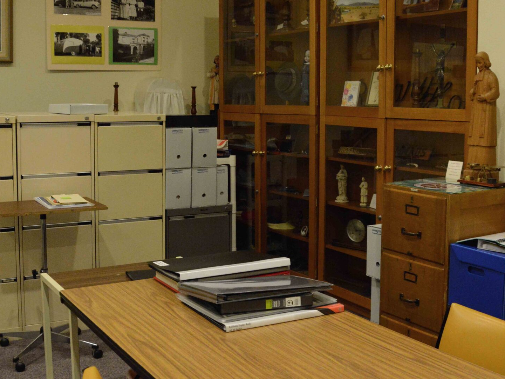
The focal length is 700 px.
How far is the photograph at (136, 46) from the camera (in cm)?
519.6
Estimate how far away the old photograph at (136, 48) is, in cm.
519.6
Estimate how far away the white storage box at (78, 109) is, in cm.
451.6
